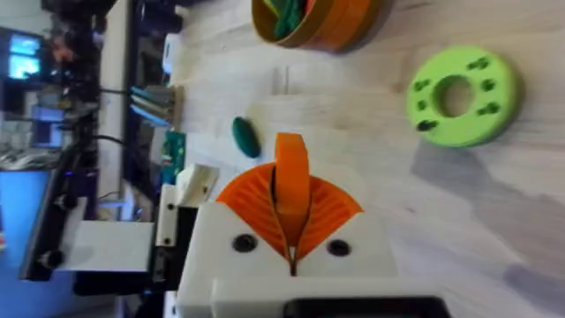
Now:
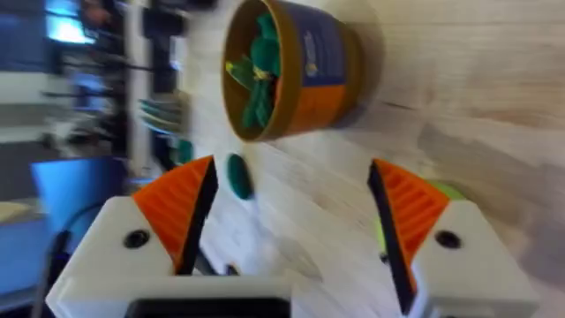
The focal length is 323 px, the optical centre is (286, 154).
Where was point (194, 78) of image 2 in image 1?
[191, 67]
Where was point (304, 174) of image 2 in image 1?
[321, 106]
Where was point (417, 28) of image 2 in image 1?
out of view
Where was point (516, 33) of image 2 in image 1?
out of view
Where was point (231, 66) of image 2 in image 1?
out of view
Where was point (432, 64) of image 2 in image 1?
out of view
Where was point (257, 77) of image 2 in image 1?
out of view
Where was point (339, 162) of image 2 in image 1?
[361, 79]
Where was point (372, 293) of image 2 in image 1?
[401, 190]
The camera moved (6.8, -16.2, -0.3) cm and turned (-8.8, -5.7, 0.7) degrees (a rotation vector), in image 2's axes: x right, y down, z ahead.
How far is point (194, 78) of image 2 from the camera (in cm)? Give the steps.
Same point in image 1: (191, 67)
Lens distortion: small
With the camera's turn undone = (191, 67) rotated by (8.8, 5.7, -0.7) degrees = (220, 15)
Shift in y = 15 - 78 = -63 px
Pixels from centre = 15 - 154 = -139 px
Depth = (focal length · move down - pixels from centre · move ahead) / shift = (323 · (-16.2) - (-139) · (-0.3)) / (-63) = (-5232.6 - 41.7) / (-63) = -5274.3 / (-63) = 83.7 cm
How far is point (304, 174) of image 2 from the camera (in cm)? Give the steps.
Same point in image 1: (321, 106)
Lens distortion: small
With the camera's turn undone = (321, 106) rotated by (8.8, 5.7, -0.7) degrees = (355, 52)
Shift in y = 52 - 174 = -122 px
Pixels from centre = 52 - 154 = -102 px
Depth = (focal length · move down - pixels from centre · move ahead) / shift = (323 · (-16.2) - (-102) · (-0.3)) / (-122) = (-5232.6 - 30.6) / (-122) = -5263.2 / (-122) = 43.1 cm
